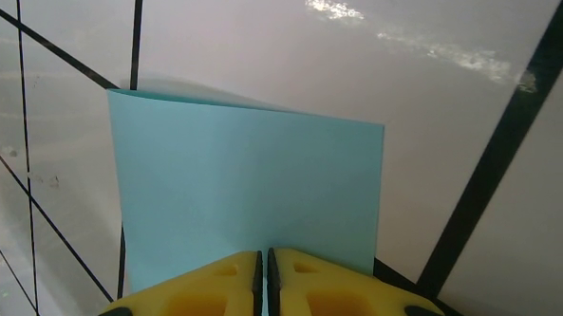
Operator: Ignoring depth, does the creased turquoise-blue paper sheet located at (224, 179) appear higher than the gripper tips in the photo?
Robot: Yes
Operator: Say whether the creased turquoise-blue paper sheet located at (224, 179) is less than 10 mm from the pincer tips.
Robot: No
